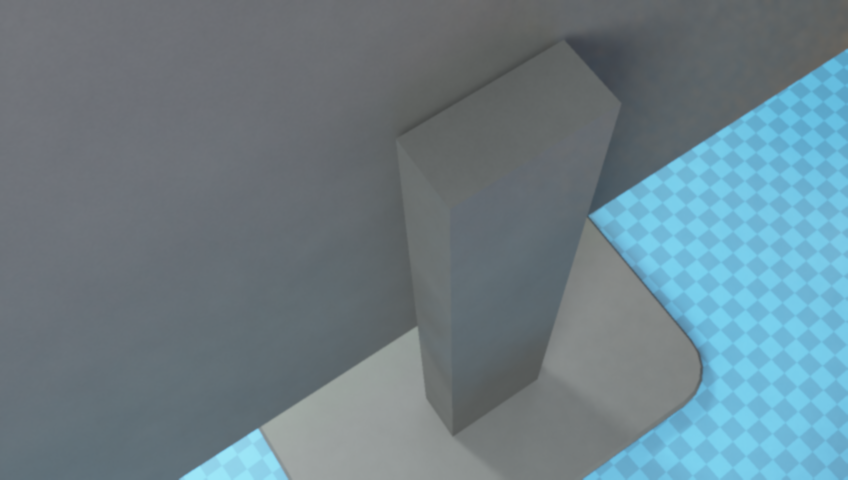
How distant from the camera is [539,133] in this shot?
239 mm

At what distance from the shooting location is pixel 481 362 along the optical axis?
0.38 meters

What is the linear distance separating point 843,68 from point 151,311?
489 millimetres

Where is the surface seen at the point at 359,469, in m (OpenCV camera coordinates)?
(-0.033, 0.118, 0.472)

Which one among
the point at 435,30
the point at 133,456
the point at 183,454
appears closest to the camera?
the point at 435,30

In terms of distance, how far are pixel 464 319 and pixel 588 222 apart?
0.23 m

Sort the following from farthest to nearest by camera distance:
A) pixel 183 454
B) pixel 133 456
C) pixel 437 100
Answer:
1. pixel 183 454
2. pixel 133 456
3. pixel 437 100

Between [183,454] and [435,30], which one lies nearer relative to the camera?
[435,30]

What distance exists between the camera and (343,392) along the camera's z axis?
48.9 centimetres

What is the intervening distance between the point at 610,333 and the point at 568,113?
0.909 ft

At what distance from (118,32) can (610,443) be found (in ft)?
1.24

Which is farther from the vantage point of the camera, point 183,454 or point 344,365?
point 344,365

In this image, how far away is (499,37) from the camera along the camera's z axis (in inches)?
9.16

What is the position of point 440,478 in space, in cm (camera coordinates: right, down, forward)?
(0.8, 12.2, 46.9)

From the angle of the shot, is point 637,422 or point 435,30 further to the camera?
point 637,422

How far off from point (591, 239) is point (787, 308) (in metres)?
0.12

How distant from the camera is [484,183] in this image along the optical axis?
0.23 metres

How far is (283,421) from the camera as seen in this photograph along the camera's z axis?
1.585 ft

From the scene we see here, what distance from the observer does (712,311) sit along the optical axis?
0.51m

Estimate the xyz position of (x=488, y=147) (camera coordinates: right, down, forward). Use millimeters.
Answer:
(17, -24, 238)

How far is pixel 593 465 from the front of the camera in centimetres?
46.9

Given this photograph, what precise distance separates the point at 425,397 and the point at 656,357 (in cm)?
12.6

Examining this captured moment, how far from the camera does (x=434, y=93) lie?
236mm
